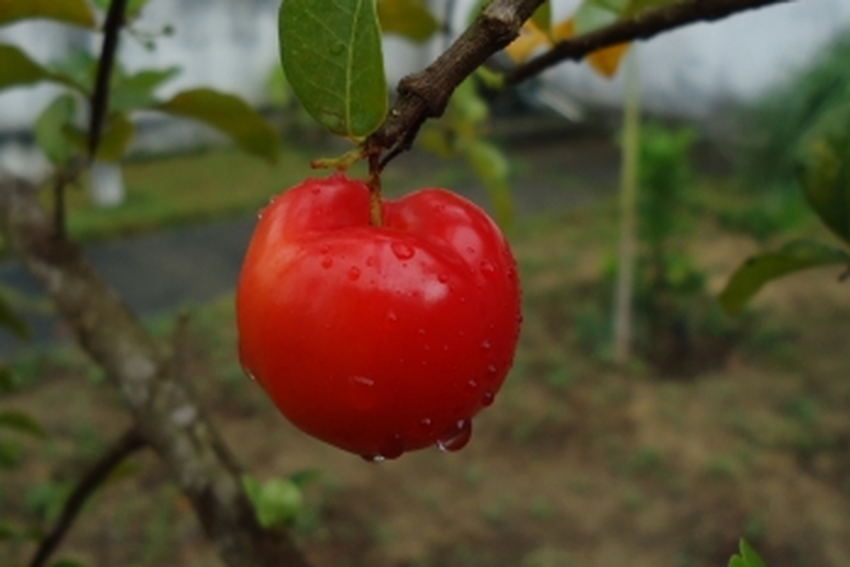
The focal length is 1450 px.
How long would a straight line from the fruit stem at (374, 189) to the red fruit at (377, 316) be?
=> ~12mm
How long would a straight line from the spot at (255, 338) to the green leaf at (335, 40) be?
=> ~31mm
How long would a straight line from the spot at (374, 406) to the spot at (401, 8) be?
=> ~116mm
Camera distance of the red fruit?
=> 134mm.
